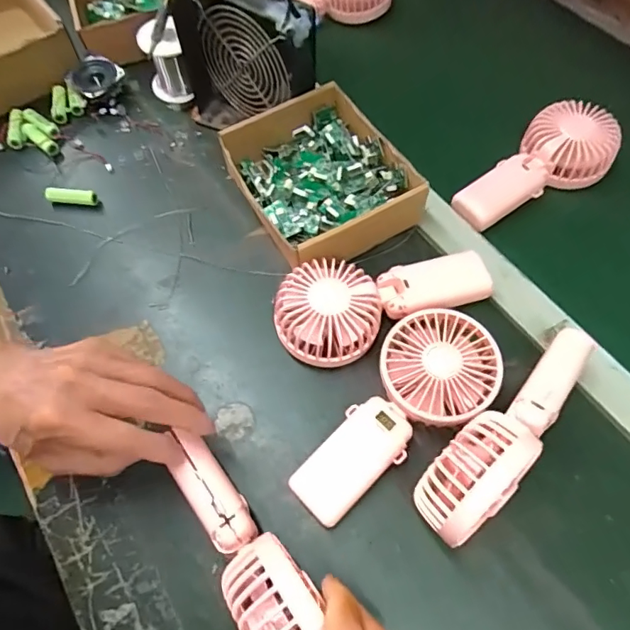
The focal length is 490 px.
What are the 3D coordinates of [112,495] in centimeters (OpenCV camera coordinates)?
(-15.4, 13.7, 37.1)

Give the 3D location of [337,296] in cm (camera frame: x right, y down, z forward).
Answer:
(1.8, -1.5, 39.2)

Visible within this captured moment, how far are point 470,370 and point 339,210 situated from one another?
0.191 m

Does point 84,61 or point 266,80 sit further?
point 84,61

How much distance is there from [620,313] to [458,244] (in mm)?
379

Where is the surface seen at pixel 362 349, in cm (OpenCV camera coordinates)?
(3.9, 2.8, 40.1)

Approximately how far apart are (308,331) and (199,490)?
14.0cm

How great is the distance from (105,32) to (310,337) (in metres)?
0.450

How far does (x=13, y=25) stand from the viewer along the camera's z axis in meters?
0.667

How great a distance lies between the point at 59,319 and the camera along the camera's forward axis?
0.444 m

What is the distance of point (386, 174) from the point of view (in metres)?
0.480

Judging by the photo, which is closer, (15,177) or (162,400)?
(162,400)

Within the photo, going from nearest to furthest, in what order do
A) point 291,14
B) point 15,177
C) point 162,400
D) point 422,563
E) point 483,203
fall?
point 162,400 → point 422,563 → point 291,14 → point 483,203 → point 15,177

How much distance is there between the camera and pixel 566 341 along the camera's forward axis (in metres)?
0.370

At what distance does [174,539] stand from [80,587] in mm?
69

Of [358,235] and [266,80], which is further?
[266,80]

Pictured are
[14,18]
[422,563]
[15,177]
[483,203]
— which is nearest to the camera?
[422,563]

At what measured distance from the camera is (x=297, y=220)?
44.3 centimetres

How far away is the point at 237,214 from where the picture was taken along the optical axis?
0.492 m

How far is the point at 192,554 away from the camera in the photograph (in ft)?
1.151

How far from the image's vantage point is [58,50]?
1.878ft

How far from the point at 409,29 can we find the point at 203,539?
66.1cm

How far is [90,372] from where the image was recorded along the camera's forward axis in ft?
1.001
